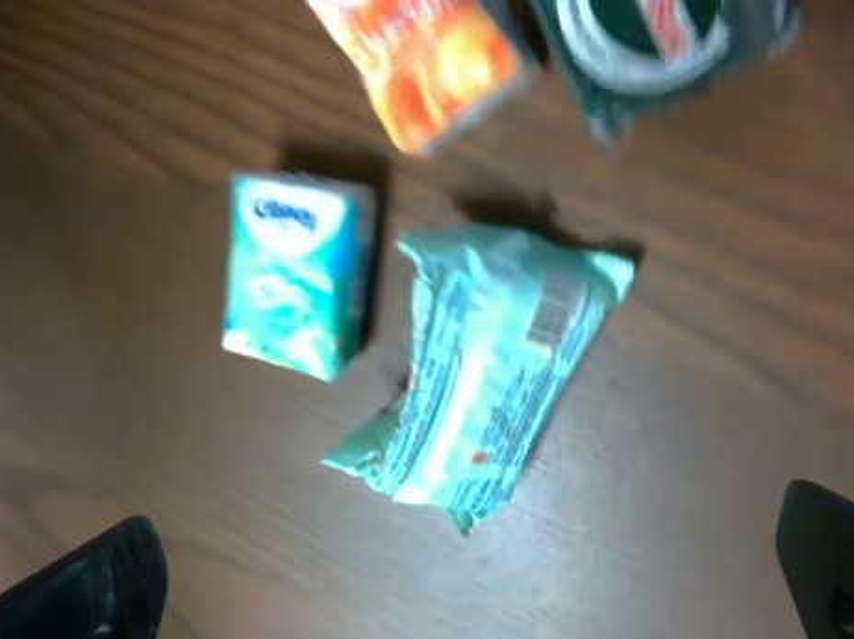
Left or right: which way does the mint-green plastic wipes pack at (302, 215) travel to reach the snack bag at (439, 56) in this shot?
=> right
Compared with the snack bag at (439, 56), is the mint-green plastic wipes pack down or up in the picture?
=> down
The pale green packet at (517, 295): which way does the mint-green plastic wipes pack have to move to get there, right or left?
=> right
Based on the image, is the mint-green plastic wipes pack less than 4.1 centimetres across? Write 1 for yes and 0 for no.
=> 0
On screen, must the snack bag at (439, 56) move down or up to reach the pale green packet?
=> down
